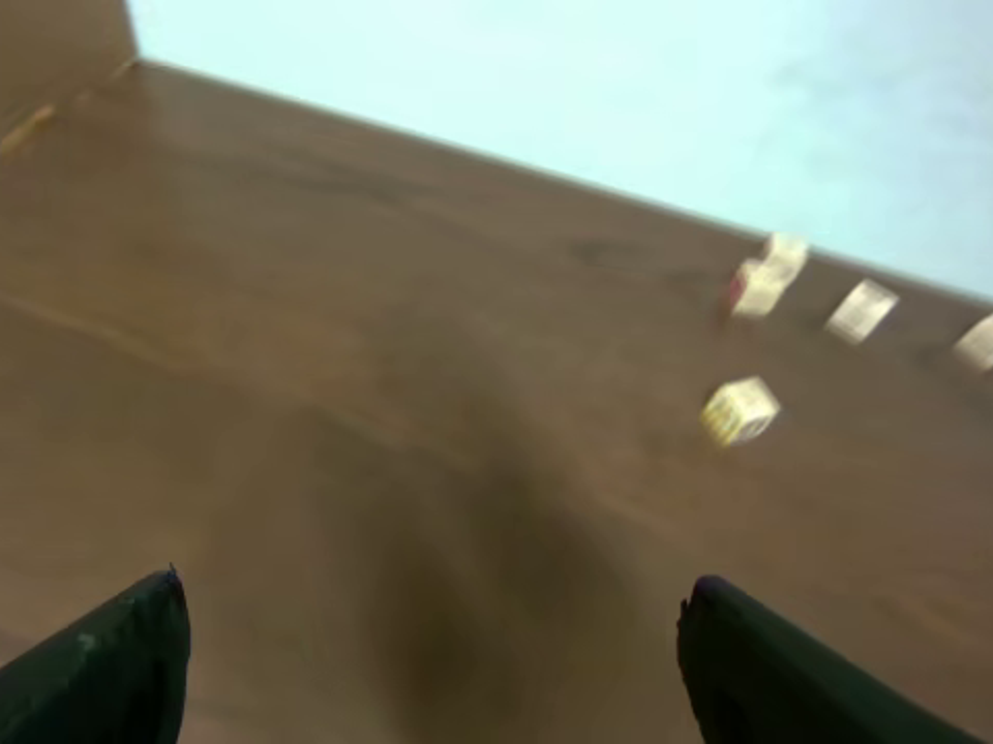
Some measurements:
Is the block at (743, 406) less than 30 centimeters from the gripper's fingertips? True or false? False.
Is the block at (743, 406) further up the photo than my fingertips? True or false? True.
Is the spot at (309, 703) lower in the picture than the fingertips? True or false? True.
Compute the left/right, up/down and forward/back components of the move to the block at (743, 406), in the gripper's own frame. 21.0 centimeters to the right, 15.0 centimeters down, 33.3 centimeters forward.
